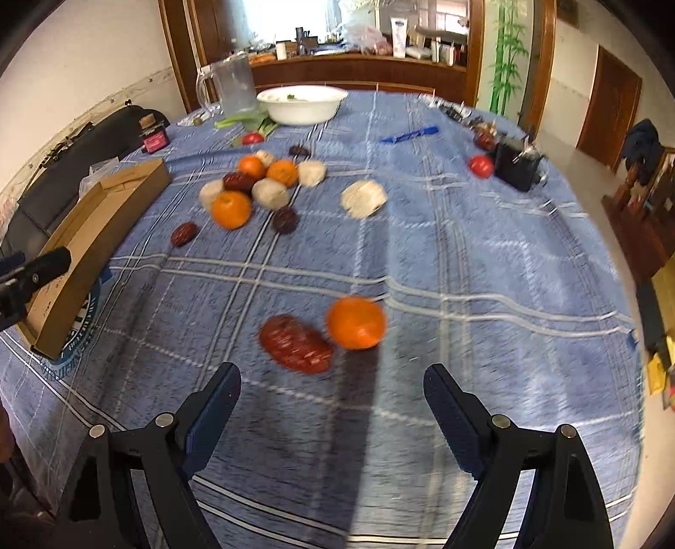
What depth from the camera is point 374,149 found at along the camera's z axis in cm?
31.0

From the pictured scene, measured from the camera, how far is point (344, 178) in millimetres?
273

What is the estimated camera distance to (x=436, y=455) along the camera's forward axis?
0.11 m

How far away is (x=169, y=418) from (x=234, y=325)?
4.28 inches

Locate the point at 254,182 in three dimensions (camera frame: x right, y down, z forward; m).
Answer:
(-0.081, -0.092, 0.242)

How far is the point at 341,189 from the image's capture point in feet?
0.85

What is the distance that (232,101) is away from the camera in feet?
1.38

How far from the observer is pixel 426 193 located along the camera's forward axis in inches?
9.80

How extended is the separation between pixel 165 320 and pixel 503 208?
1.099ft

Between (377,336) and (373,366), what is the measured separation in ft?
0.07

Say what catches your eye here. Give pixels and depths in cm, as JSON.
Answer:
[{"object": "wrinkled red date", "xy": [297, 344], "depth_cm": 13.8}, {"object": "lone orange", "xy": [356, 322], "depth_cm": 13.7}]

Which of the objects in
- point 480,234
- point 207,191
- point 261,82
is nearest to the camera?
point 480,234

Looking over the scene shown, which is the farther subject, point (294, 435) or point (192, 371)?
point (192, 371)

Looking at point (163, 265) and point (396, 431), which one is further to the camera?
point (163, 265)

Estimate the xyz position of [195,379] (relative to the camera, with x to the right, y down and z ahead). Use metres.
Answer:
(-0.092, 0.067, 0.144)

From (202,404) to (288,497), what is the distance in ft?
0.26

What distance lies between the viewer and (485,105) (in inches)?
29.91

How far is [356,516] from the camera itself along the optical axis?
9.0 cm
